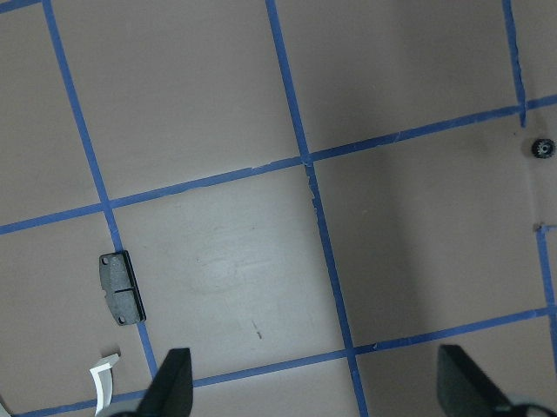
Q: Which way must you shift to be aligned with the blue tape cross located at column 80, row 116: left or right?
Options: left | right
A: left
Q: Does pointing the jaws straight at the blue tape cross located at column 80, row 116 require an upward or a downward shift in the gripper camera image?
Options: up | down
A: up
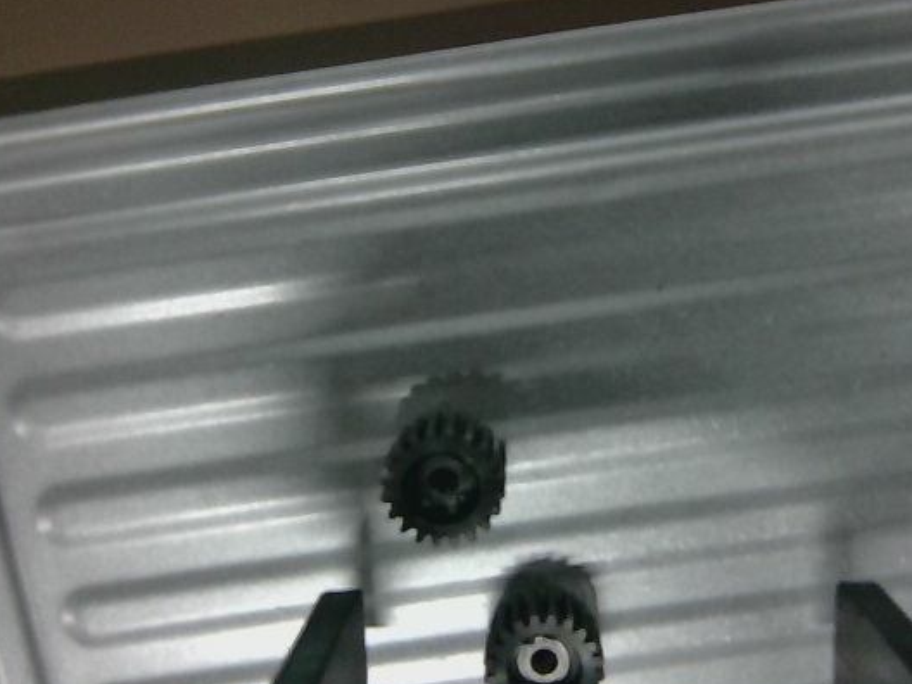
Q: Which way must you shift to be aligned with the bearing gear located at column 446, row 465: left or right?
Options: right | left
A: left
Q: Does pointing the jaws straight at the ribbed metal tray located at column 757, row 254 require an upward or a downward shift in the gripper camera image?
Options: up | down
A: up
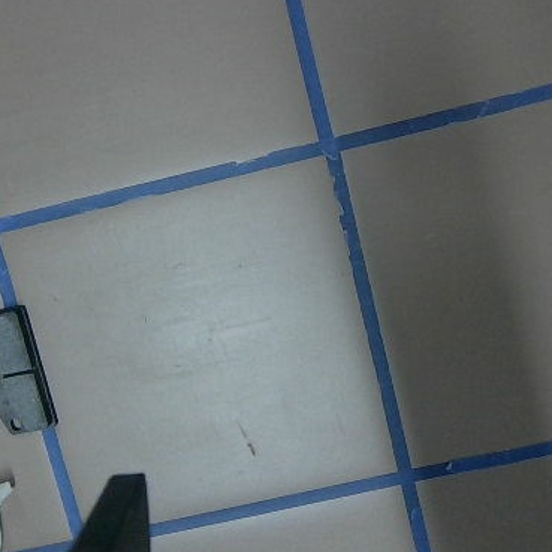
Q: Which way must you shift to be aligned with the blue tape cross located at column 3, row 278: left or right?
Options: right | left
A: left
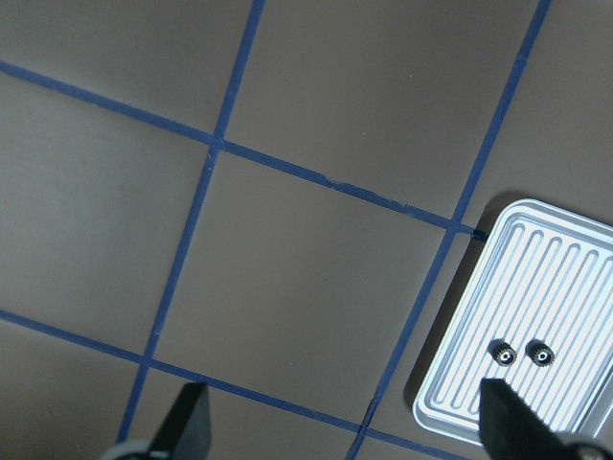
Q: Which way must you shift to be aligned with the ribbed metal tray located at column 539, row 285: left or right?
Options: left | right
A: right
